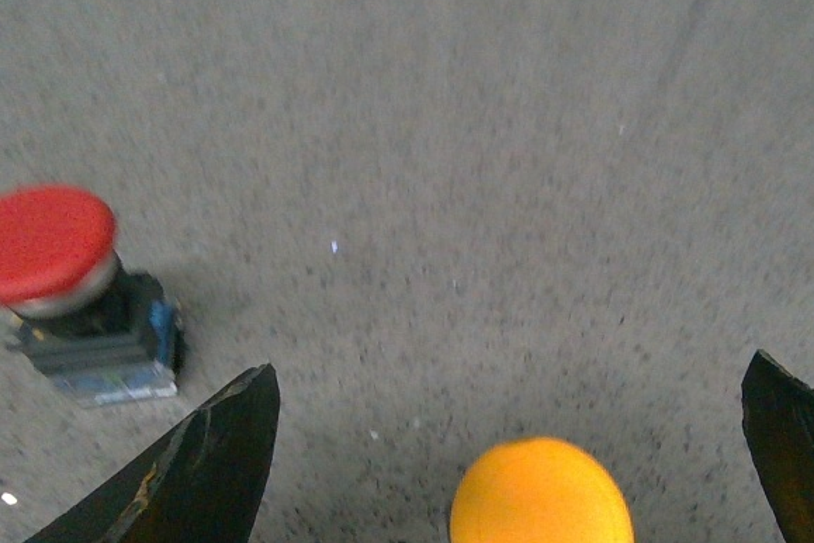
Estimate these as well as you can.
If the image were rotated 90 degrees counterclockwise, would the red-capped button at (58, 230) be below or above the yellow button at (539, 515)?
below
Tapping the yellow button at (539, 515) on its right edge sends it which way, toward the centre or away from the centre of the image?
toward the centre
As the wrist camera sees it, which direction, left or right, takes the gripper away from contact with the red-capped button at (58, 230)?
right
